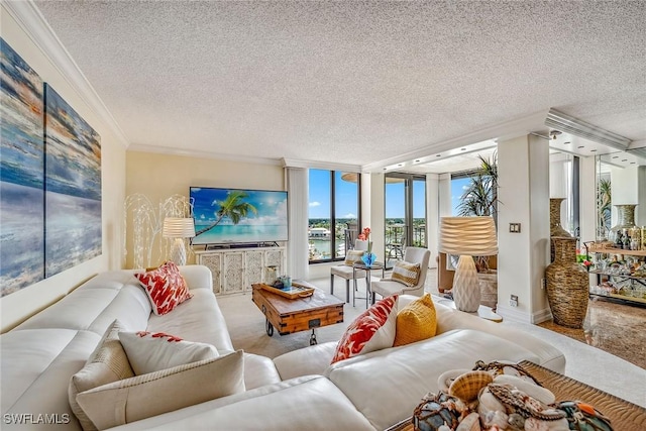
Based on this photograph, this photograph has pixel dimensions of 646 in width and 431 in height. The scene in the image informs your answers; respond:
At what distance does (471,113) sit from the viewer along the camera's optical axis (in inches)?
116

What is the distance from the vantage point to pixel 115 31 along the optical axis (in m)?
1.66

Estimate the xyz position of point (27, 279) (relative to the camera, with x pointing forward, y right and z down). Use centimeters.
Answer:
(142, -153, 33)

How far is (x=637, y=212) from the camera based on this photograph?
4188 millimetres

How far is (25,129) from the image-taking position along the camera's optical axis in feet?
4.64

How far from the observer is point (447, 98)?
2576mm

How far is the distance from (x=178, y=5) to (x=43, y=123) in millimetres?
1042

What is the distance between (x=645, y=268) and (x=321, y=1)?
216 inches

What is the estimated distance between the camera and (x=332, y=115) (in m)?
3.02

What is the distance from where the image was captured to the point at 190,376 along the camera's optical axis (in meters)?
0.86

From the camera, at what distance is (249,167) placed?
16.7 ft

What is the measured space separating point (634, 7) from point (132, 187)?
535cm

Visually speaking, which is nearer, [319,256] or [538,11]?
[538,11]

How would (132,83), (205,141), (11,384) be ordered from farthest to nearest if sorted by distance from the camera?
1. (205,141)
2. (132,83)
3. (11,384)

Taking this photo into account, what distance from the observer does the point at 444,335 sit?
49.9 inches

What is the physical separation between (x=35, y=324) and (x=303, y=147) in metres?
3.62

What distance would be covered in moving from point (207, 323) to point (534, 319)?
11.5 ft

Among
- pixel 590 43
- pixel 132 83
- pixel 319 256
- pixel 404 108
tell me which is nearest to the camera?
pixel 590 43

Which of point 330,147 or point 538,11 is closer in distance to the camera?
point 538,11

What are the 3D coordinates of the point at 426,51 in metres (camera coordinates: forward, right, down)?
(1.86, 0.70, -1.11)

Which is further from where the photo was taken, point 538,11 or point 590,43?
point 590,43

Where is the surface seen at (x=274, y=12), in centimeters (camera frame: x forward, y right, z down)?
(152, -27, -112)

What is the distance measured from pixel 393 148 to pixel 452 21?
2966 millimetres
